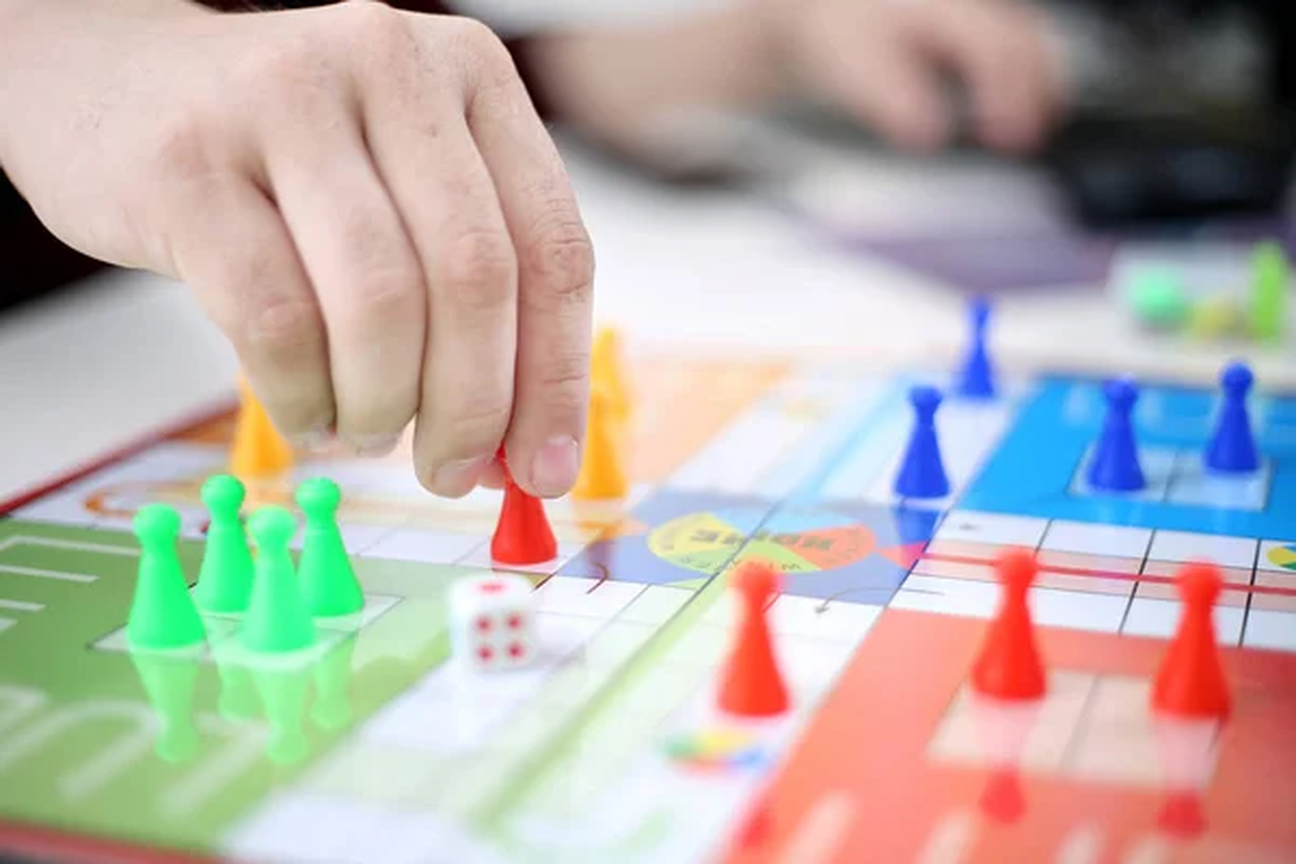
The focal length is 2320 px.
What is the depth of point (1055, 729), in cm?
36.0
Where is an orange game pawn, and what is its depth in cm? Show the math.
Pixel: (752, 651)
Edge pixels: (752, 716), (754, 562)
Apparent size = √((754 − 752)² + (716 − 562)²) = 154 px
Physical size ≈ 2.4 cm
Distance from the camera = focal length × physical size / apparent size = 2320 × 2.4 / 154 = 36.2 cm
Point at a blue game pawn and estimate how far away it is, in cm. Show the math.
Pixel: (1117, 443)
Edge pixels: (1115, 491), (1122, 379)
Apparent size = √((1122 − 1115)² + (491 − 379)²) = 112 px
Physical size ≈ 2.3 cm
Distance from the camera = focal length × physical size / apparent size = 2320 × 2.3 / 112 = 47.6 cm
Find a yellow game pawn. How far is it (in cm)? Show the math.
Pixel: (601, 452)
Edge pixels: (601, 500), (603, 387)
Apparent size = √((603 − 601)² + (500 − 387)²) = 113 px
Physical size ≈ 2.3 cm
Distance from the camera = focal length × physical size / apparent size = 2320 × 2.3 / 113 = 47.2 cm
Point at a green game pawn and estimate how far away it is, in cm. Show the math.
Pixel: (275, 590)
Edge pixels: (271, 506), (277, 653)
Apparent size = √((277 − 271)² + (653 − 506)²) = 147 px
Physical size ≈ 2.5 cm
Distance from the camera = focal length × physical size / apparent size = 2320 × 2.5 / 147 = 39.5 cm
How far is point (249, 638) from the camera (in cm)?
38.8
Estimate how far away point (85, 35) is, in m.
0.413
